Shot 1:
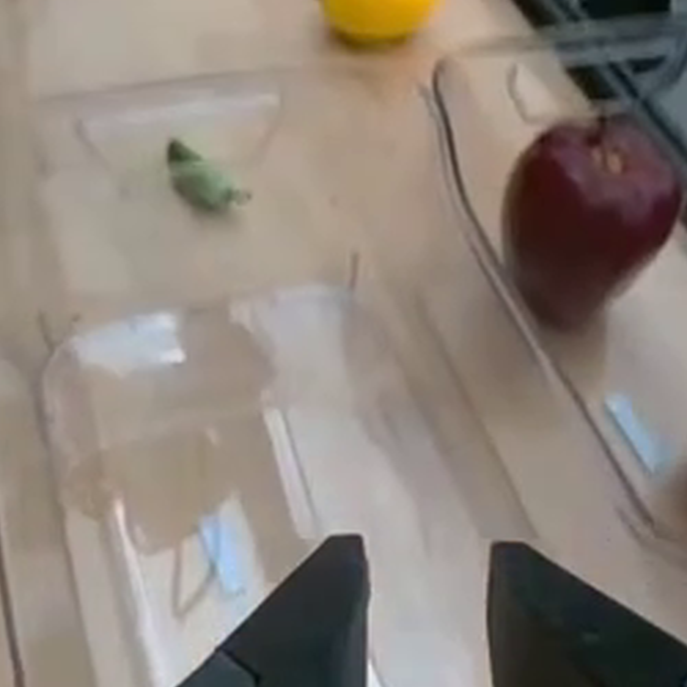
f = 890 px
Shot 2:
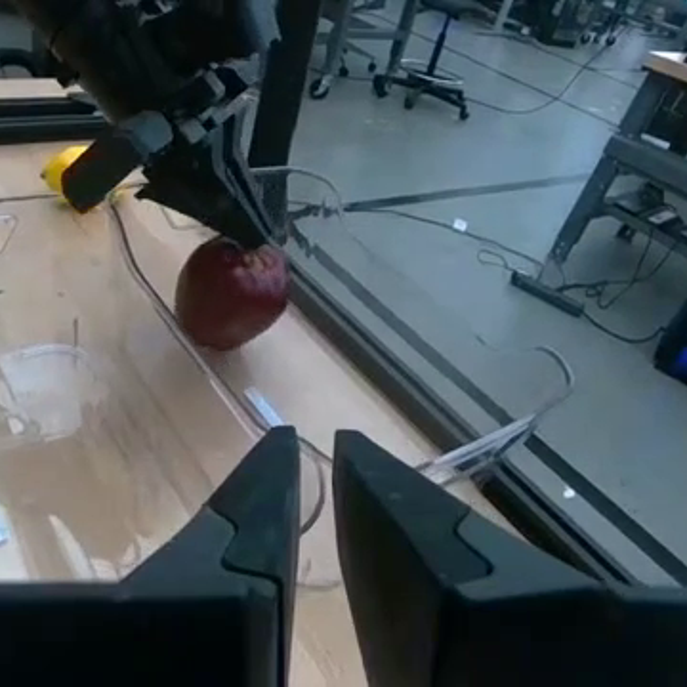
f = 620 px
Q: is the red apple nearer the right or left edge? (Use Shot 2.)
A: Left.
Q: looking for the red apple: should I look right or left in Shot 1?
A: Right.
